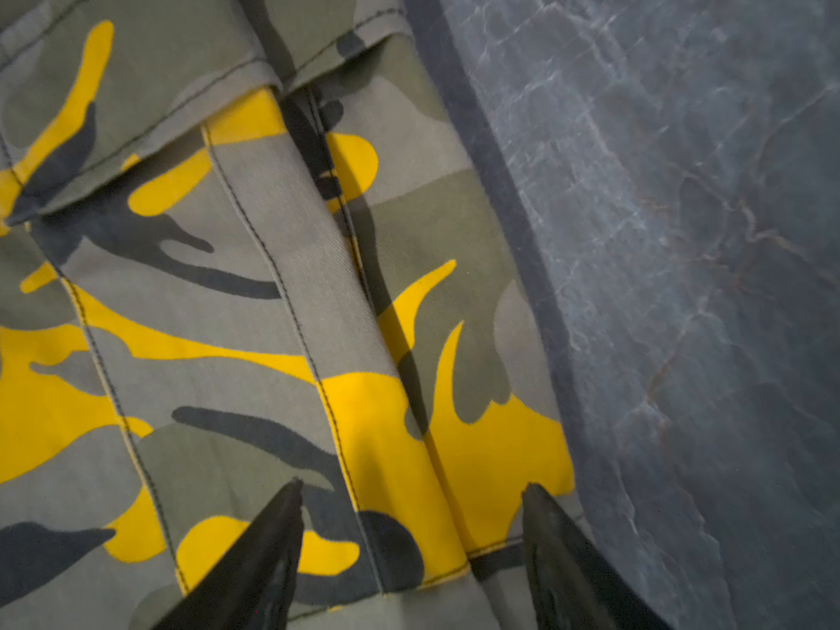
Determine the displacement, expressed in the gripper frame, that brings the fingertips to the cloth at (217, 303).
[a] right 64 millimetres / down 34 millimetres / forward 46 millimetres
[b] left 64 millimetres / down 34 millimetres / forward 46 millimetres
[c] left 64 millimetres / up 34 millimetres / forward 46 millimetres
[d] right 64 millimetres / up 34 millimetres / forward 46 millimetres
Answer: c
